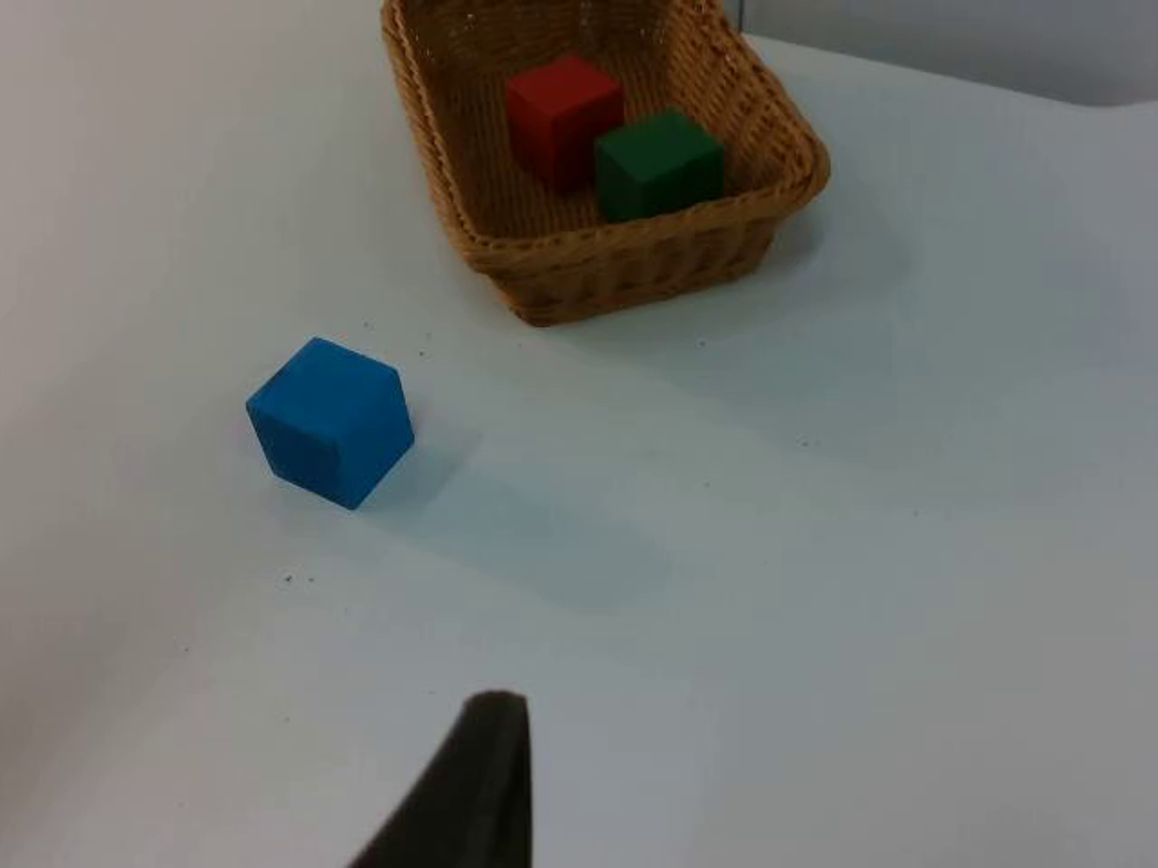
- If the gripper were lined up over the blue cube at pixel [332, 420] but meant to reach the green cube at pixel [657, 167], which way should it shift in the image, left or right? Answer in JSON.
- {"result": "right"}
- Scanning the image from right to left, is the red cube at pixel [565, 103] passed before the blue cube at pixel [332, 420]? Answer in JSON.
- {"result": "yes"}
